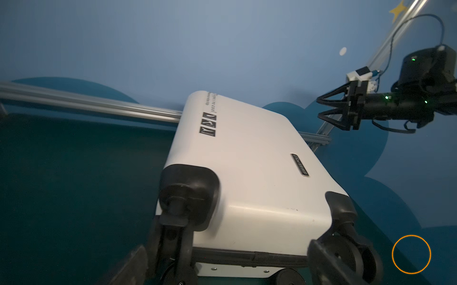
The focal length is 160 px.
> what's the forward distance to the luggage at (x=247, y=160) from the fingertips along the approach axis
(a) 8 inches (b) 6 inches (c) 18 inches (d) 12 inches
(b) 6 inches
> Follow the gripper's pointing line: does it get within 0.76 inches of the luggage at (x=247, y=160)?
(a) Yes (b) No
(b) No
